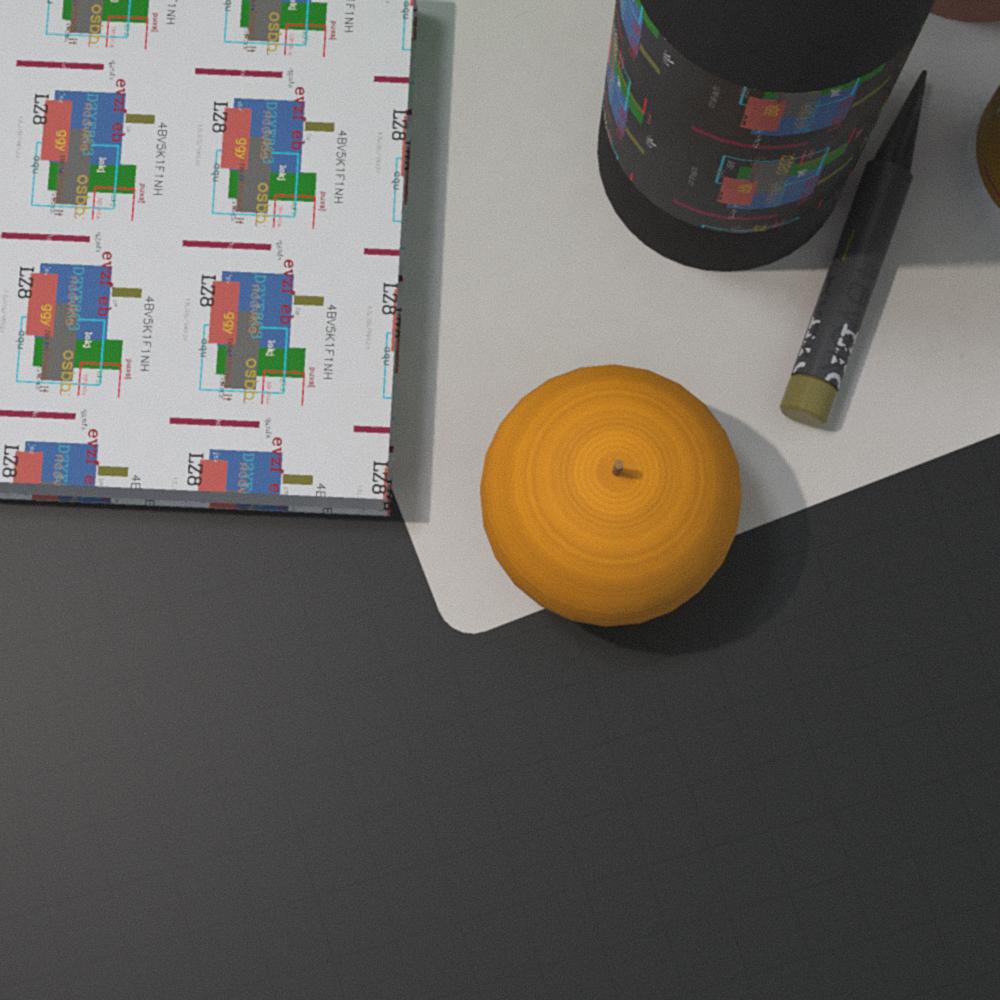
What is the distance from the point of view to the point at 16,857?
0.647m

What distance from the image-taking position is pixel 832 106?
54.5cm

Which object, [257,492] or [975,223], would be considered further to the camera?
[975,223]

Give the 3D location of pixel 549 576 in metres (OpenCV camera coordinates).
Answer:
(0.013, 0.021, 0.609)

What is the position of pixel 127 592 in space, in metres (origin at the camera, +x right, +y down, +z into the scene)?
(-0.109, 0.027, 0.661)

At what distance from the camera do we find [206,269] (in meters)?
0.649

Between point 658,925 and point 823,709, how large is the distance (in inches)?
3.08

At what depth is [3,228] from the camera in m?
0.651

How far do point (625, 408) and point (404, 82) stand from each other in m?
0.127

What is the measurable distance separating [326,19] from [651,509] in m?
0.181

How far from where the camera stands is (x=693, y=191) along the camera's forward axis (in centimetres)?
61.3

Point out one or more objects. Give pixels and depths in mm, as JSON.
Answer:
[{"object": "marker", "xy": [854, 270], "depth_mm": 663}]

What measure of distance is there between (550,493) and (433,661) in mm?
81

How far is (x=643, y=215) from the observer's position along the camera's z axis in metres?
0.657

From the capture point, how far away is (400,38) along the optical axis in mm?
662

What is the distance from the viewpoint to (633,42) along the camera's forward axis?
56.0 cm
